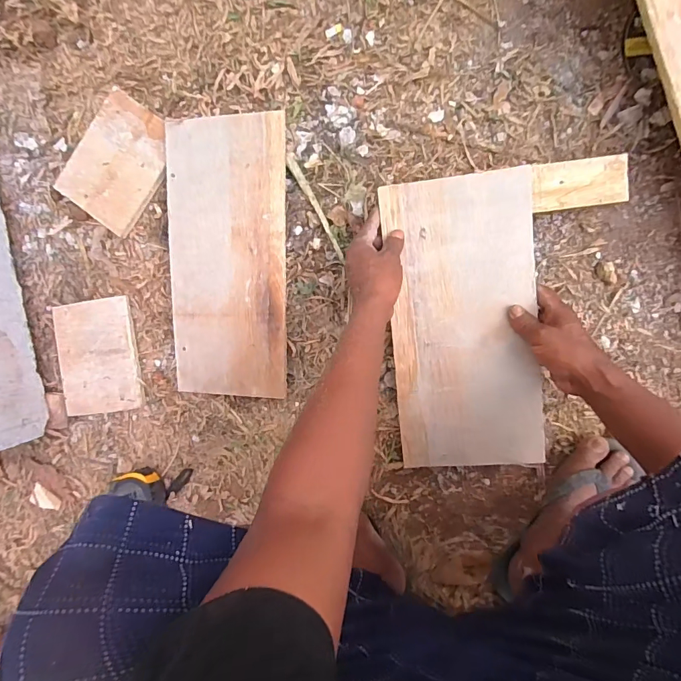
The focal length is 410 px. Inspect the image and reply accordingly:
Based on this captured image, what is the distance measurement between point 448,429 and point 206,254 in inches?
16.86

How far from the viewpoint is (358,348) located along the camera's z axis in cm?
41.0

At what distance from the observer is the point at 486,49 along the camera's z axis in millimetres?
550

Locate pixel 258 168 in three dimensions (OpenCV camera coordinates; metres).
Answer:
(-0.115, -0.240, 0.573)

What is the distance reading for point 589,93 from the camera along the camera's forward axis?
535mm

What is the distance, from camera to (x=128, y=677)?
232mm

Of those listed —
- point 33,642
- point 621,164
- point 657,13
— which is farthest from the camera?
point 621,164

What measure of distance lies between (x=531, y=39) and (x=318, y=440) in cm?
58.6

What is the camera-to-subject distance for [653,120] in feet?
1.71

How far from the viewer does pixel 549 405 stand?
563mm

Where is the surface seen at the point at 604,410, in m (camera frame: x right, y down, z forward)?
(0.277, 0.073, 0.430)

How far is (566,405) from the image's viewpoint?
0.56 meters

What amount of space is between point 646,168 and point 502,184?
0.21 metres

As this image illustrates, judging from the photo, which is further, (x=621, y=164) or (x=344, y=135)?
(x=344, y=135)

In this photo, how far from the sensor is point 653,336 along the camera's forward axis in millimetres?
545

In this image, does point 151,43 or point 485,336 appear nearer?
point 485,336

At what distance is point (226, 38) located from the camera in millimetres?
607

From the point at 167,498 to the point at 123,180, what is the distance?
51.0 cm

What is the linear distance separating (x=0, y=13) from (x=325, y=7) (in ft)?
1.75

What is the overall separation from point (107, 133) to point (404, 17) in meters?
0.47

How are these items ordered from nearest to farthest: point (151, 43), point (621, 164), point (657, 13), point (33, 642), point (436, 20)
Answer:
point (33, 642), point (657, 13), point (621, 164), point (436, 20), point (151, 43)

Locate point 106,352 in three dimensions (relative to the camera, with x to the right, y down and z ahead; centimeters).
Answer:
(-38.4, 2.0, 67.3)

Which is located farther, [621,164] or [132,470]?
[132,470]
